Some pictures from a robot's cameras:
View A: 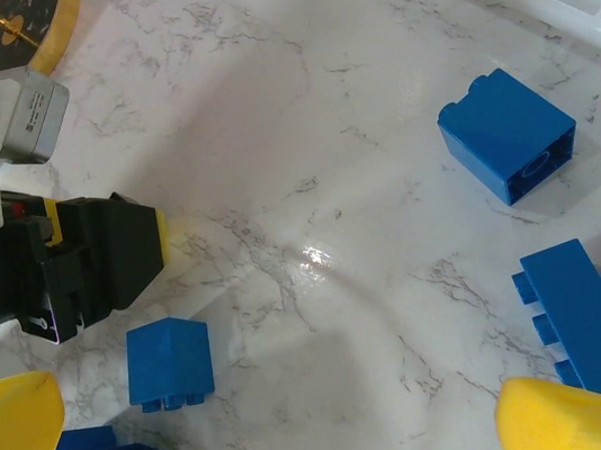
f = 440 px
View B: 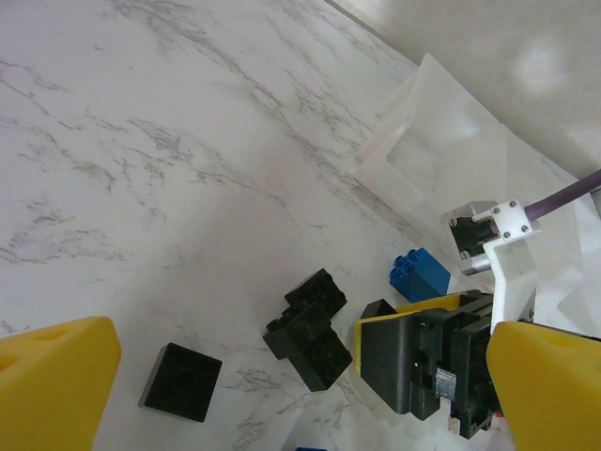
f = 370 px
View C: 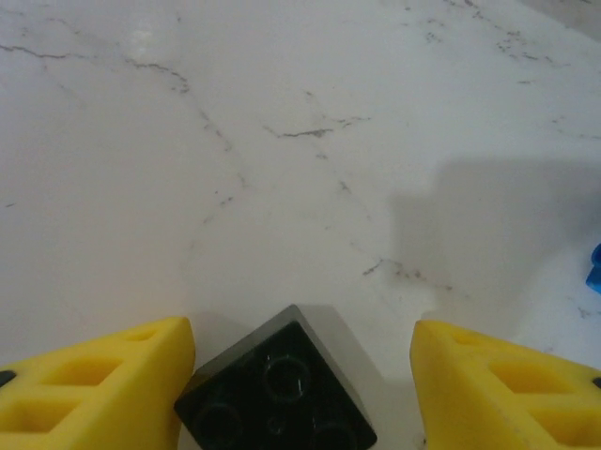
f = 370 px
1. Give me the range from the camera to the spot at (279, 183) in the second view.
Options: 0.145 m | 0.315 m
0.315 m
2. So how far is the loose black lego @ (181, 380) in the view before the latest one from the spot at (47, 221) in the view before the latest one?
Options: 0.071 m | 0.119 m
0.119 m
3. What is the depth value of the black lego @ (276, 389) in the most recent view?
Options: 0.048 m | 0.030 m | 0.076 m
0.076 m
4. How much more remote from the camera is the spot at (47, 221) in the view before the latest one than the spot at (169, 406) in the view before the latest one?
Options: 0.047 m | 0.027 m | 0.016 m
0.027 m
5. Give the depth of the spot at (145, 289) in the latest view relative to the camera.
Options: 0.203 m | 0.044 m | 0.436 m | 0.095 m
0.095 m
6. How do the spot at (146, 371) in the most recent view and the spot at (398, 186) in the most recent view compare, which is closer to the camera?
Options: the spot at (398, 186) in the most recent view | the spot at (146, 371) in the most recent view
the spot at (146, 371) in the most recent view
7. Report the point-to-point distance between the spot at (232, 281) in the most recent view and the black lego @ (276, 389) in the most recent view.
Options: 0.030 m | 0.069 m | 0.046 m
0.030 m
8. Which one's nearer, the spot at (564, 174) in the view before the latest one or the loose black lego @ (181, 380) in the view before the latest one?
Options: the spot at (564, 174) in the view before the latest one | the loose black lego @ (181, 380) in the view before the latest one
the loose black lego @ (181, 380) in the view before the latest one
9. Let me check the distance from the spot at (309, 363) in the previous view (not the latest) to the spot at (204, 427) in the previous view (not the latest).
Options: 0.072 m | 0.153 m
0.072 m
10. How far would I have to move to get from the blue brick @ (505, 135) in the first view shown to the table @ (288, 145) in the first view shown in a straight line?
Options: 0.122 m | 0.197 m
0.122 m
